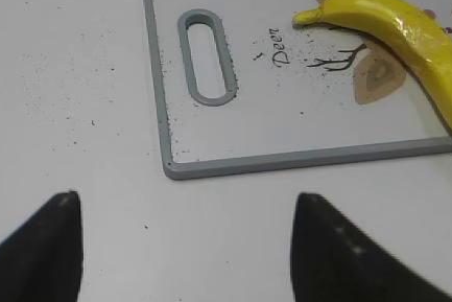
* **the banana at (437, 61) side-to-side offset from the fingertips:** Right 19.4 centimeters
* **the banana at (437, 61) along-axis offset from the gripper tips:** 27.6 centimeters
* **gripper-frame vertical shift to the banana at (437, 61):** Down 4.1 centimeters
